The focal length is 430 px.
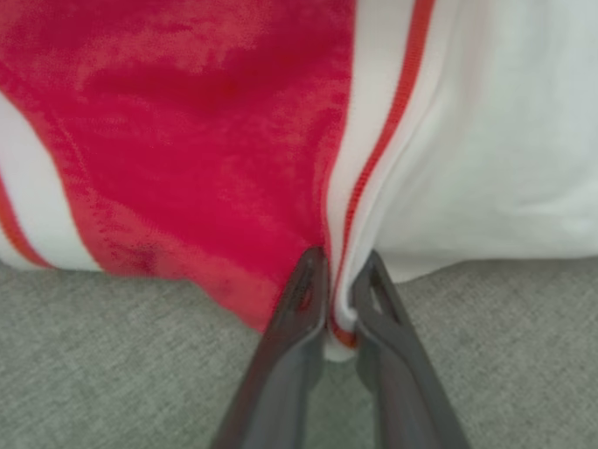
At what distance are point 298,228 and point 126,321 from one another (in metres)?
0.05

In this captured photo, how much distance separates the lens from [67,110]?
108 mm

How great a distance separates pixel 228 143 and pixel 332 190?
3.1cm

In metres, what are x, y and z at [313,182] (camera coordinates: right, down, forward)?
(0.004, -0.010, 0.102)

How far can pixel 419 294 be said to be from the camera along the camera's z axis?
0.11m

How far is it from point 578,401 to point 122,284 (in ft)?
0.38

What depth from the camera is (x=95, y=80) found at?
0.362 feet

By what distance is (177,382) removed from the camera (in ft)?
0.32

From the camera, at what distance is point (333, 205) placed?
9.5 centimetres

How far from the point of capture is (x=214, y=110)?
11.1 cm

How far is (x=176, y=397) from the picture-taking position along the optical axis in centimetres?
9.7

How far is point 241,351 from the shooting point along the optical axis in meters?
0.10

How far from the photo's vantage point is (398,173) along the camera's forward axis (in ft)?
0.29

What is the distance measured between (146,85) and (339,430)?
96 millimetres

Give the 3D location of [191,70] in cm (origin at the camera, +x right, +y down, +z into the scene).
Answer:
(-2.7, -3.9, 11.0)

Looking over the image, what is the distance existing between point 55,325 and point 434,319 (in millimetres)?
91

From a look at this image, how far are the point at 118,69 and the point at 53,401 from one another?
8.0 cm

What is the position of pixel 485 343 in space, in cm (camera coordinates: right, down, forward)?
(4.7, 3.0, 10.3)
